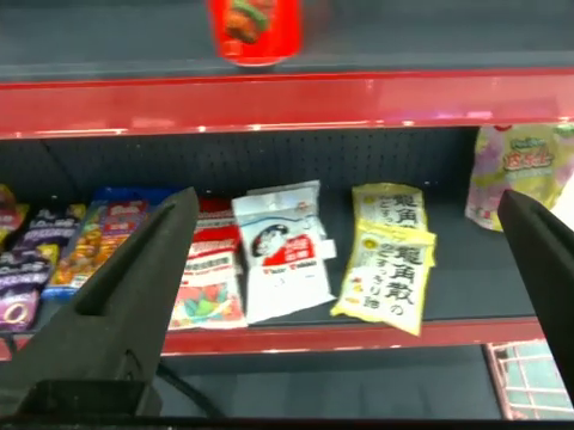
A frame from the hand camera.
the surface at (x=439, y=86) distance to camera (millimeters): 286
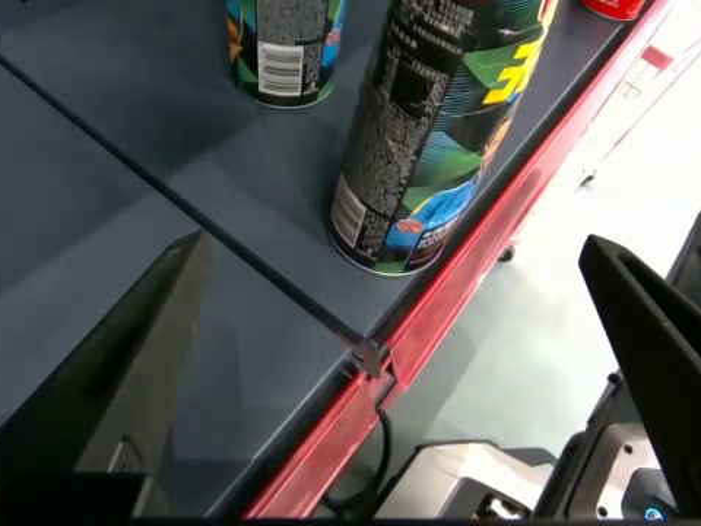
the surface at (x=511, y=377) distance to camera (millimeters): 1247
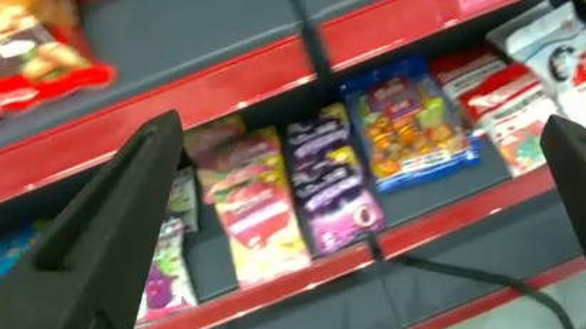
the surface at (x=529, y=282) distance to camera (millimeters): 999
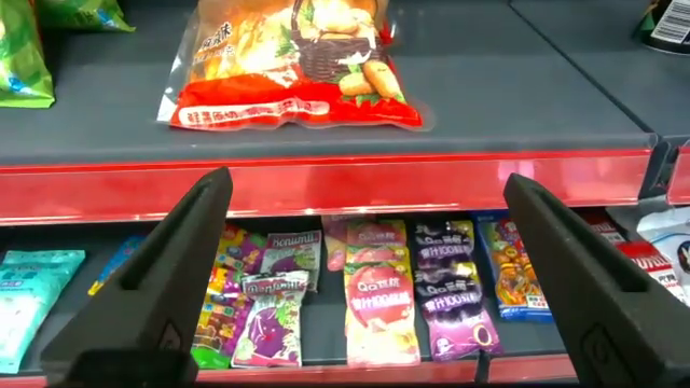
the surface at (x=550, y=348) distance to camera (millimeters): 551
